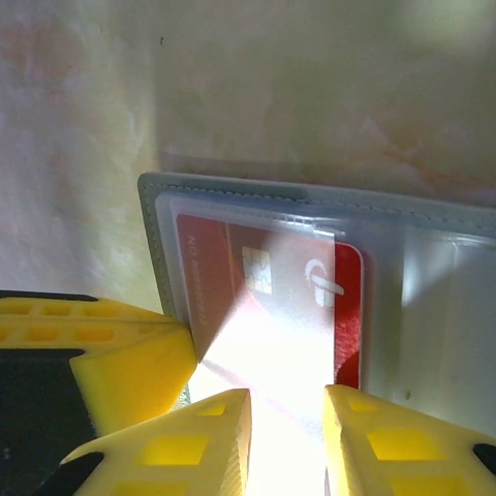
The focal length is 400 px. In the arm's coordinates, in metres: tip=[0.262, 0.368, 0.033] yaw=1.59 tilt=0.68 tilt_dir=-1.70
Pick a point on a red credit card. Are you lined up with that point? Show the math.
Red credit card: pixel (349, 311)
Where the gripper would land, going straight down: (306, 389)
Gap right in the picture ≈ 0.011 m
Gap up in the picture ≈ 0.025 m
Picture right, in the arm's axes = (cos(yaw), sin(yaw)) = (cos(1.59), sin(1.59)) = (-0.019, 1.000)
Picture up, in the arm's axes = (-sin(yaw), cos(yaw)) = (-1.000, -0.019)
Move = gap right × picture right + gap up × picture up = 0.011 × (-0.019, 1.000) + 0.025 × (-1.000, -0.019) = (-0.025, 0.011) m
Goal = tip + move = (0.262, 0.368) + (-0.025, 0.011) = (0.237, 0.379) m
Distance to move = √((-0.025)² + 0.011²) = 0.027 m
Lined up (within 0.02 m)? 0.027 ≥ 0.02, so no
